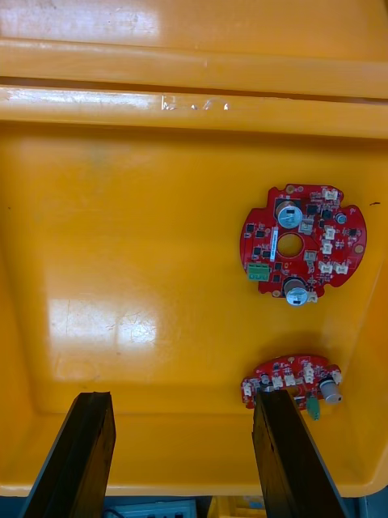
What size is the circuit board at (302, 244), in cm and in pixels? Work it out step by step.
Real span ≈ 9.1 cm
Endpoints: (240, 244), (365, 244)
Span in pixels = 365 − 240 = 125 px
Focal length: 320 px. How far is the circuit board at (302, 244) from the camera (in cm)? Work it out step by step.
Depth = focal length × real span / span in pixels = 320 × 9.1 / 125 = 23.3 cm
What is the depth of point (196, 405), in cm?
31.4
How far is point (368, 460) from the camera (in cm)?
27.3
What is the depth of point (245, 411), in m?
0.317
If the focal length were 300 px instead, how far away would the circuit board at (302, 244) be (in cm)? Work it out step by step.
Depth = focal length × real span / span in pixels = 300 × 9.1 / 125 = 21.8 cm
